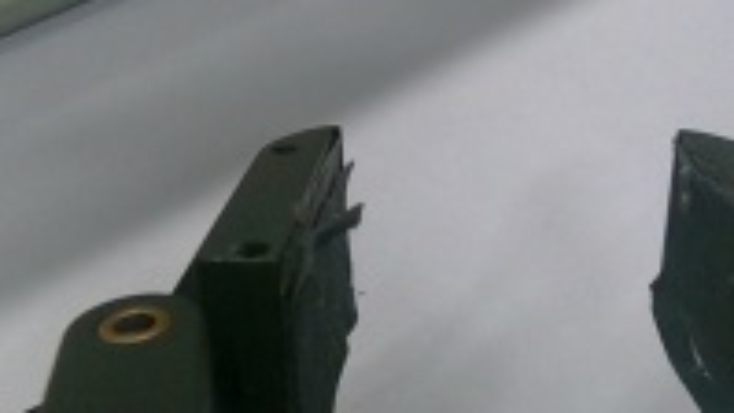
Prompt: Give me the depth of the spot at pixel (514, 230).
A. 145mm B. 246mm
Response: A.

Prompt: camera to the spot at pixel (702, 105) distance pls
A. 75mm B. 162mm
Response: B.

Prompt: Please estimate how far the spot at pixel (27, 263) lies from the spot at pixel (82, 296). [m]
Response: 0.012m

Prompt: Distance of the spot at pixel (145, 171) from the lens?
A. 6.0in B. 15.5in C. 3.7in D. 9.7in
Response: A.

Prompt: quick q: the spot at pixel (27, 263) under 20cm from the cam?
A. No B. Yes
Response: B.

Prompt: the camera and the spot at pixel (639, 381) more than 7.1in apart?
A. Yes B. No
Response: B.

